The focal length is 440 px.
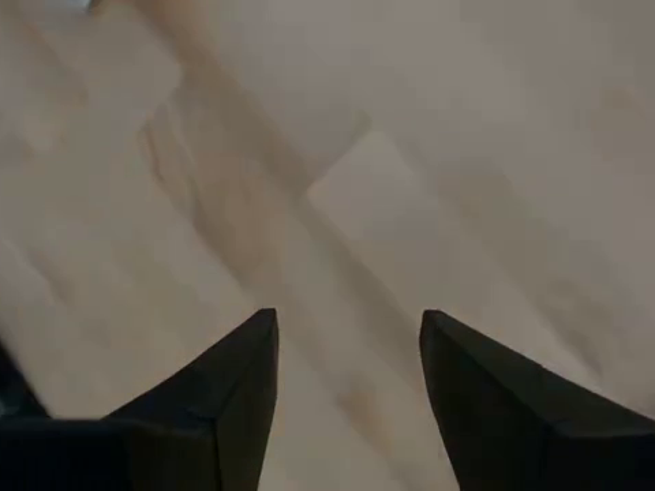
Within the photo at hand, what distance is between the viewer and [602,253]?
0.164m

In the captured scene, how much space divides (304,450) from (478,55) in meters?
0.185

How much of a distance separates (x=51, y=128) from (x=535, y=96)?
0.753 ft

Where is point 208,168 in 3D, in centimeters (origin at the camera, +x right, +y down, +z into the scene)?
(-5.6, -3.6, 20.3)

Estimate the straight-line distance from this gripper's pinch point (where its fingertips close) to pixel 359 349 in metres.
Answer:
0.088

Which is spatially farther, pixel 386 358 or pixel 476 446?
pixel 386 358

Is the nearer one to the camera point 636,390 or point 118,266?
point 636,390

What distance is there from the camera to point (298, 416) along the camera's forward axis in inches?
8.08

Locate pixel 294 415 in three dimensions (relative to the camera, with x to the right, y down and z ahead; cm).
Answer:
(-1.6, 7.9, 20.6)

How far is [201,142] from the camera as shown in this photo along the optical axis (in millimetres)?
202

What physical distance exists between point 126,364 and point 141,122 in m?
0.126

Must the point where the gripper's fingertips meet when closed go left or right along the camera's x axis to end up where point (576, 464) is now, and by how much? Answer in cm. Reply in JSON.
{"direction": "right", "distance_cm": 2.4}

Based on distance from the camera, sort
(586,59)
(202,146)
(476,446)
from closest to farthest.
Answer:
(476,446) → (586,59) → (202,146)

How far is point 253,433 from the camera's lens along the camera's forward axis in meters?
0.076

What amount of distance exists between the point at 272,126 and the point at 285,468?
0.160m

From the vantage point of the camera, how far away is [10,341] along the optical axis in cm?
25.2

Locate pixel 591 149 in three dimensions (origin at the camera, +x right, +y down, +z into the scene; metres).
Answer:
(0.094, -0.034, 0.161)

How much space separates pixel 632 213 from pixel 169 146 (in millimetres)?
192

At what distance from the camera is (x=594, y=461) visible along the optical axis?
0.052m

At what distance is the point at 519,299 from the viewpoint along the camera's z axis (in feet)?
0.568

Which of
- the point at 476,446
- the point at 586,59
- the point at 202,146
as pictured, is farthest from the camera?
the point at 202,146

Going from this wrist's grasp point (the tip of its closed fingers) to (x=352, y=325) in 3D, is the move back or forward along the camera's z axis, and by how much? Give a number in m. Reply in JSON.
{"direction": "forward", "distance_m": 0.083}

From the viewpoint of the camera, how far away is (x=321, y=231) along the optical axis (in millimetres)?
192

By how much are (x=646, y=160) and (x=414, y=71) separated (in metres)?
0.087

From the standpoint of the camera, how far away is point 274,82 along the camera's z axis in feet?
0.621

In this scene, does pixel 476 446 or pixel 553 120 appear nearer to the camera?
pixel 476 446

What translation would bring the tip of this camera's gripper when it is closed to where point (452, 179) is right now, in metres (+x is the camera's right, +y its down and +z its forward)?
(0.042, -0.045, 0.065)
